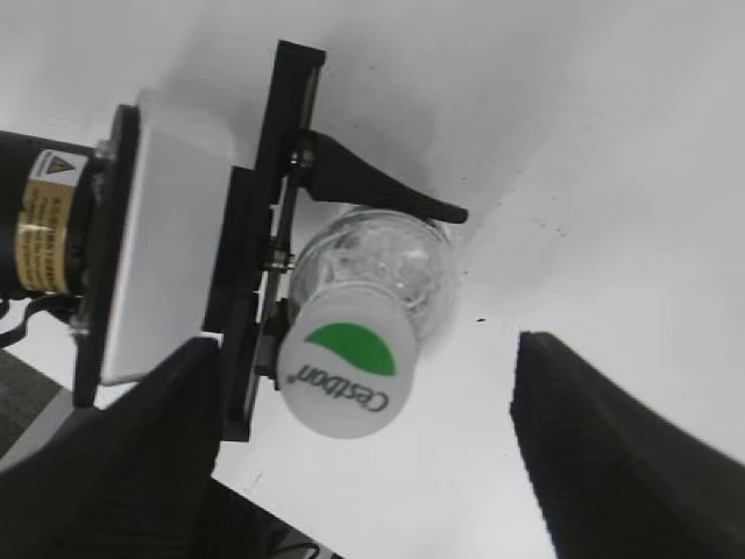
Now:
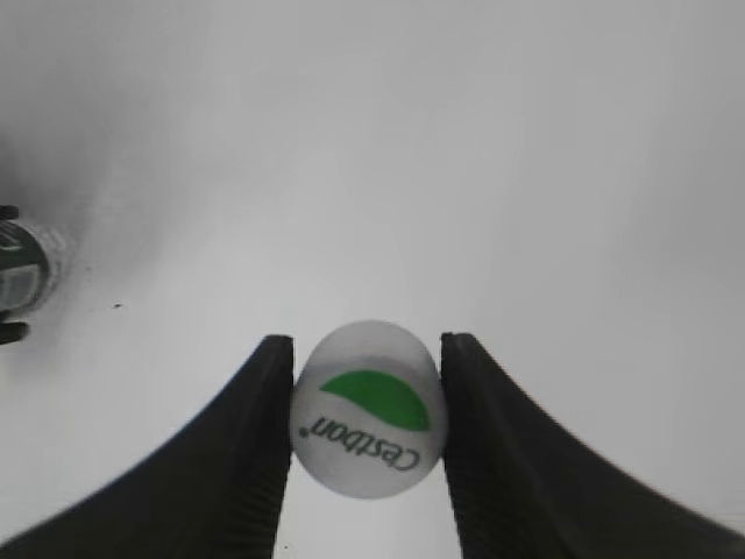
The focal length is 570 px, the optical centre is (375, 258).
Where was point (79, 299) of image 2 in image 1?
[458, 307]
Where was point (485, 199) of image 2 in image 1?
out of view
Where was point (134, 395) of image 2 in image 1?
[474, 417]
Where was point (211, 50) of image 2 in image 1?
[705, 91]
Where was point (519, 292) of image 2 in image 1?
out of view
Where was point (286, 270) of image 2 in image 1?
[685, 348]
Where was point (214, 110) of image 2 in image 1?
[681, 156]
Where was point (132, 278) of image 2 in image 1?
[518, 304]
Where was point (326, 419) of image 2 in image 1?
moved
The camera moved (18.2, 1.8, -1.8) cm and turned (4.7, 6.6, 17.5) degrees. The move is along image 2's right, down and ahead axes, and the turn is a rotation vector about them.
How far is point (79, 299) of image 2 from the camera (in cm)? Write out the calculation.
Match in image 1: (458, 307)
Lens distortion: small
Corrected for the turn = (458, 307) rotated by (-4.7, -6.6, -17.5) degrees = (411, 336)
Parallax in x = 411 − 79 = 332 px
Pixels from centre = 411 − 375 = 36 px
Depth = (focal length × move right − pixels from centre × move ahead) ÷ parallax = (570 × 18.2 − 36 × (-1.8)) ÷ 332 = (10374 − (-64.8)) ÷ 332 = 10438.8 ÷ 332 = 31.4 cm
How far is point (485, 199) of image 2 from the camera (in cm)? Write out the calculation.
Match in image 1: out of view, so can't triangulate
Depth by eye ≈ 32.3 cm
